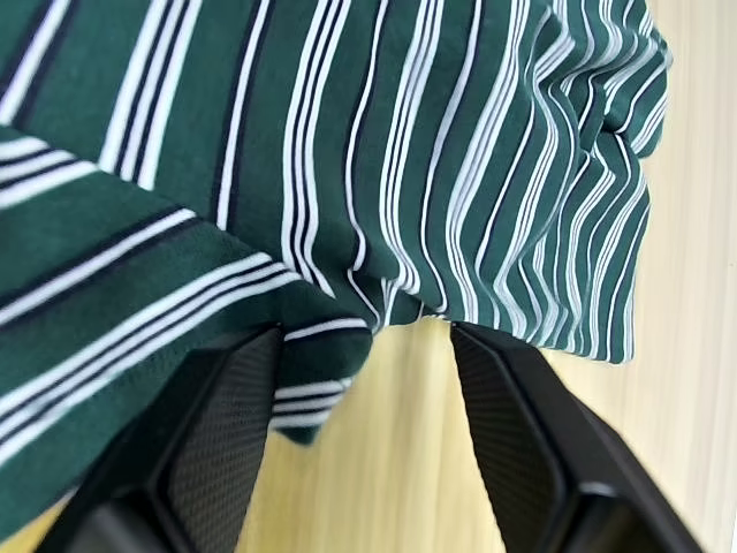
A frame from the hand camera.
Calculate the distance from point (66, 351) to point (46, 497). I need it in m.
about 0.037 meters
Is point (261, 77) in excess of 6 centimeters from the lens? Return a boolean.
true
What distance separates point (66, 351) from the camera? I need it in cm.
about 8.3 centimeters
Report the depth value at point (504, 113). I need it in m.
about 0.155 meters
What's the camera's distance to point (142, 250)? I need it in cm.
about 8.5 centimeters
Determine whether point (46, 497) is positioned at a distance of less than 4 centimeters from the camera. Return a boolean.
false
